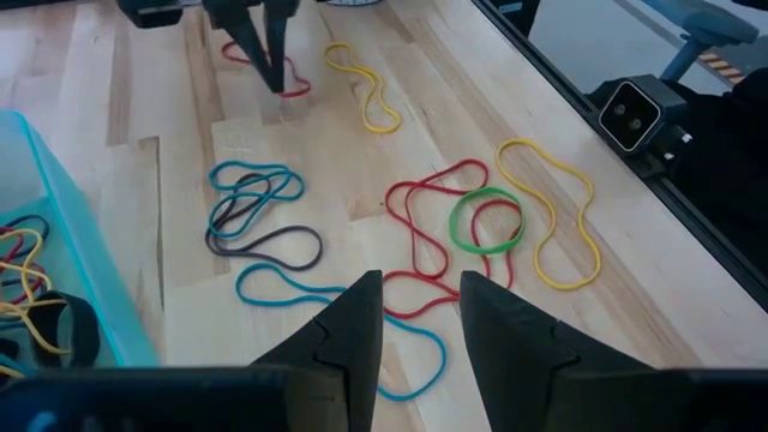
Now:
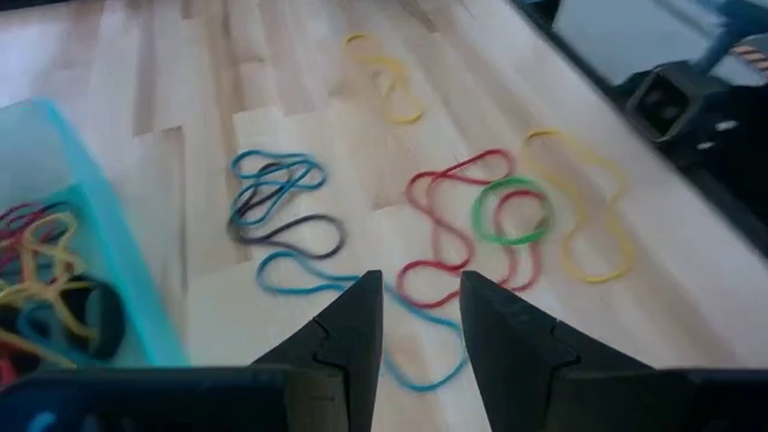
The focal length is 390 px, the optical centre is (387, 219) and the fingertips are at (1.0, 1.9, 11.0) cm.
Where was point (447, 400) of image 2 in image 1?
[424, 408]
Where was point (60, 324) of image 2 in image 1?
[31, 342]
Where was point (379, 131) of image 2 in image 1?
[358, 141]
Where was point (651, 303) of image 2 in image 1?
[619, 308]
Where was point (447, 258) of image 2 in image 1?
[424, 268]
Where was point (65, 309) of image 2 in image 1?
[33, 327]
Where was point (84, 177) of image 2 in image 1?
[55, 189]
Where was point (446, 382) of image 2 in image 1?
[424, 391]
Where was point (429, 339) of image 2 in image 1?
[406, 348]
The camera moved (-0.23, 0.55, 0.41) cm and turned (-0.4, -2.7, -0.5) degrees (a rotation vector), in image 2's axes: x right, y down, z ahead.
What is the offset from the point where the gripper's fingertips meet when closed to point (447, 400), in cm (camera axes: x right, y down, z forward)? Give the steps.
Same point in image 1: (424, 408)
Lens distortion: small
With the camera's turn undone = (424, 408) rotated by (0.4, 2.7, 0.5) degrees = (441, 406)
Parallax in x = 441 − 447 = -6 px, too small to triangulate
Depth ≈ 20.9 cm
Right of the camera = (x − centre x) × depth ÷ focal length = (447 − 387) × 20.9 ÷ 390 = 3.2 cm
Down from the camera = (y − centre y) × depth ÷ focal length = (400 − 219) × 20.9 ÷ 390 = 9.7 cm
From the fingertips = (right, down, depth) − fingertips = (3.2, 9.7, 20.9) − (1.0, 1.9, 11.0) = (2.2, 7.8, 9.9) cm
Would the fingertips close on that exact spot? no
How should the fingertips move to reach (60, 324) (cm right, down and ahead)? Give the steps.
Same point in image 1: (31, 342)
Lens distortion: small
With the camera's turn undone = (31, 342) rotated by (0.4, 2.7, 0.5) degrees = (63, 331)
Parallax in y = 331 − 324 = 7 px, too small to triangulate
Depth ≈ 22.1 cm
Right of the camera ≈ -18.8 cm
Down from the camera ≈ 6.0 cm
From the fingertips = (right, down, depth) − fingertips = (-18.8, 6.0, 22.1) − (1.0, 1.9, 11.0) = (-19.8, 4.1, 11.1) cm
Would the fingertips close on that exact spot? no
